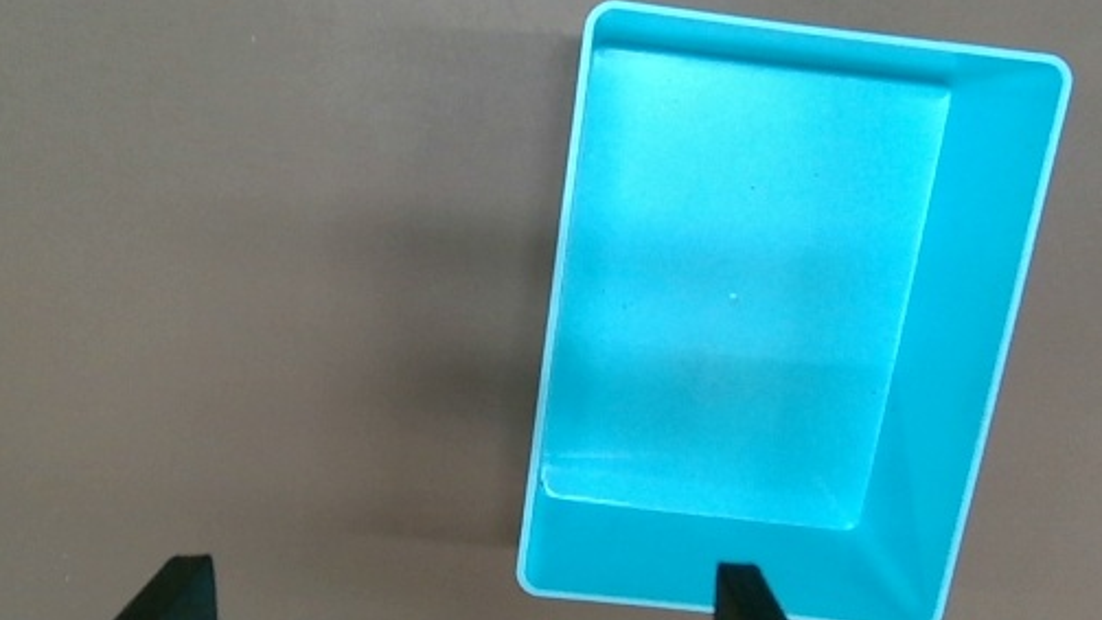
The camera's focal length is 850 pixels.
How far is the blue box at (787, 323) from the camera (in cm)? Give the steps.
Real span: about 25.2 cm
Edges: (553, 294), (1005, 350)
Span in the image = sqrt((1005 - 553)^2 + (350 - 294)^2) = 455 px
Depth = focal length * real span / span in the image = 850 * 25.2 / 455 = 47.1 cm
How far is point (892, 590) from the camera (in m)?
0.499
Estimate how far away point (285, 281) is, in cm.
53.5
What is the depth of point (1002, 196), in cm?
44.5
